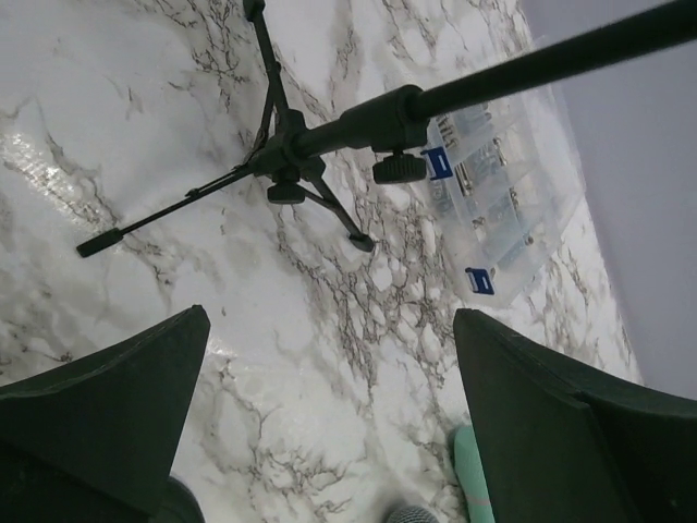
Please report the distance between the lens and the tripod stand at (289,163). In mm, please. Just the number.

226

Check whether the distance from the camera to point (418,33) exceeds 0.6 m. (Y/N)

N

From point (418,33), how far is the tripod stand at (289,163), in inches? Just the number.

9

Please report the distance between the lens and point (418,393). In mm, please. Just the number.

399

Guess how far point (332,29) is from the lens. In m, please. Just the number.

0.32

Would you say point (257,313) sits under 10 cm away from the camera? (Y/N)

N

